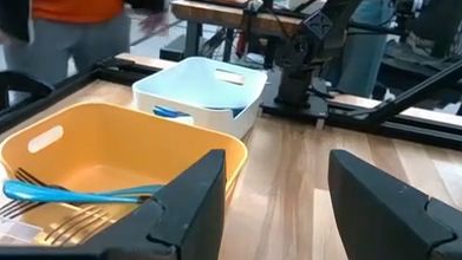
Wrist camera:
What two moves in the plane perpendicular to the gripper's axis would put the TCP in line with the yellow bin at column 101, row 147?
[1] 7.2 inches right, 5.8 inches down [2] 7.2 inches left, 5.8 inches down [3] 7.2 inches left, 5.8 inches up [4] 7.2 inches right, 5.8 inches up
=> [2] 7.2 inches left, 5.8 inches down
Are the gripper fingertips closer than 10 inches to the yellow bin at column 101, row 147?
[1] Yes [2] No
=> [2] No
